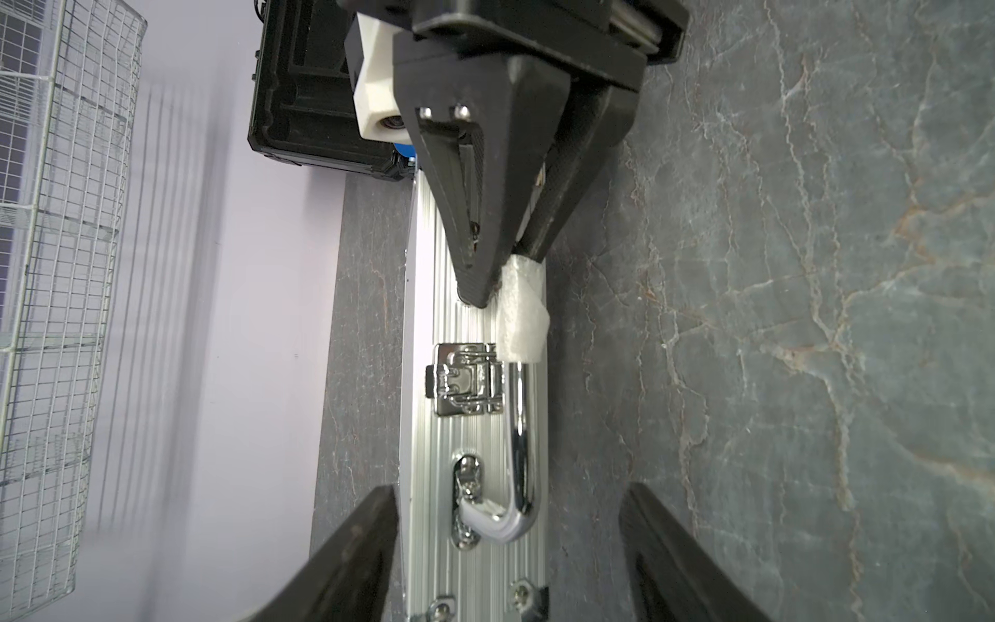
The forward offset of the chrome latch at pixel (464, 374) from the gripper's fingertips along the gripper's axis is 6cm.
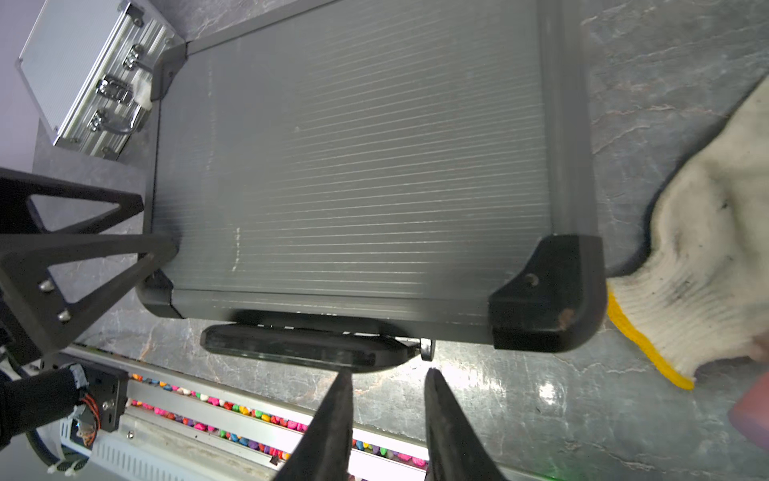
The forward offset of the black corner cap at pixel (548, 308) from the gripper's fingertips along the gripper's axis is 2cm.
